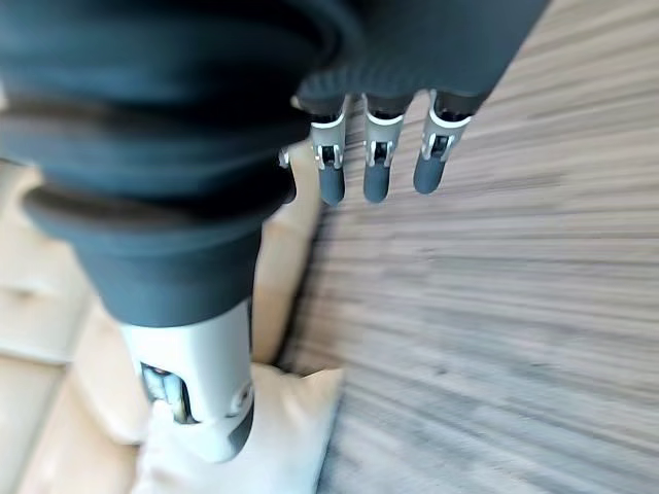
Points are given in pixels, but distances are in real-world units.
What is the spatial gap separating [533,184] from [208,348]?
2.474 ft

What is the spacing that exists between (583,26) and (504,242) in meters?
0.522

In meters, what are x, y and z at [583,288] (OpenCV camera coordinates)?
(0.449, 0.046, 0.545)

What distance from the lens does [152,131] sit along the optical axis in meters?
0.045

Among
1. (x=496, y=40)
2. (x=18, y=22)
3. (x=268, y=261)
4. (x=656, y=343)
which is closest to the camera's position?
(x=18, y=22)

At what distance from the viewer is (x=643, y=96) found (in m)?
0.580

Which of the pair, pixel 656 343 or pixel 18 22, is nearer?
pixel 18 22

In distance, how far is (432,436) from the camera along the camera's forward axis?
2.004 feet

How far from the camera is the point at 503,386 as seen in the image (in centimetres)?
57.0

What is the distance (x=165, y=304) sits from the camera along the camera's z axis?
6.0 cm

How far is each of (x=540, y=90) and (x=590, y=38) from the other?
0.139 metres

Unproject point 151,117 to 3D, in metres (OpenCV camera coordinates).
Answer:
(-0.022, -0.020, 0.044)

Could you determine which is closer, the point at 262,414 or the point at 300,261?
the point at 262,414

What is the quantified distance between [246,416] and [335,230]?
853mm

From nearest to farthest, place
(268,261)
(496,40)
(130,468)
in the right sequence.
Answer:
(496,40), (130,468), (268,261)

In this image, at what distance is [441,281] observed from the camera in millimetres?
700

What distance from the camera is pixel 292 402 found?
70.1 centimetres

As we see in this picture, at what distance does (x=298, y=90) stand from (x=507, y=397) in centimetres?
65.7

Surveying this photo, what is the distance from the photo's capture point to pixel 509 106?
74.2 cm

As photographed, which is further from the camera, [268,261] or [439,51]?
[268,261]

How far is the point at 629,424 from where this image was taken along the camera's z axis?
45.8cm

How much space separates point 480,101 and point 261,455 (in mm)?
707

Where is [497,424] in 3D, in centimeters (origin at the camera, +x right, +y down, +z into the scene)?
(31.2, 27.9, 55.6)
